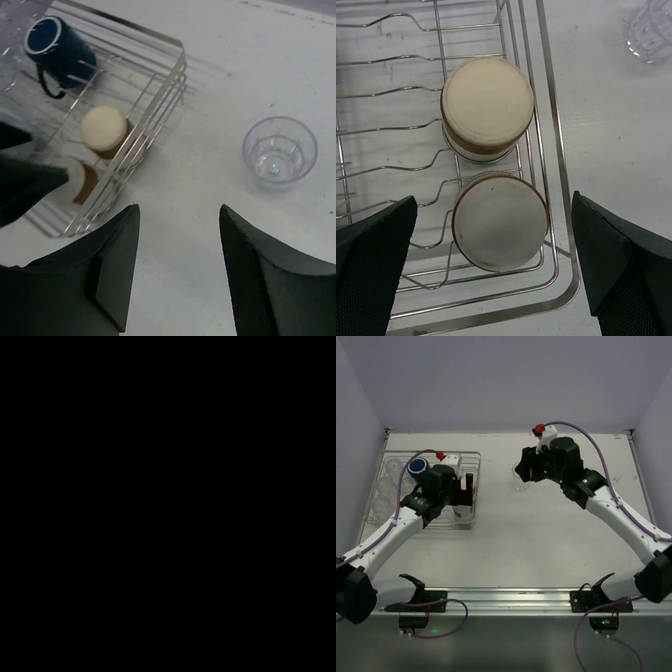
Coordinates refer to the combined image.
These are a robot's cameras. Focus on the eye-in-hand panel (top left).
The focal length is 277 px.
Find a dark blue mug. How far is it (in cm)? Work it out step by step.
Position in the image: (57, 52)
Endpoints: (36, 66), (82, 40)
Span in pixels = √((82 - 36)² + (66 - 40)²) = 53 px
Actual span ≈ 8.4 cm
Depth = focal length × actual span / span in pixels = 277 × 8.4 / 53 = 43.9 cm
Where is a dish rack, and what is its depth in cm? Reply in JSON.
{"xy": [176, 66], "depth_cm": 35.5}
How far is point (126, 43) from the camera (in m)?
0.525
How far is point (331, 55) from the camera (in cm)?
41.7
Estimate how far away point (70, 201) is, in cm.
34.0
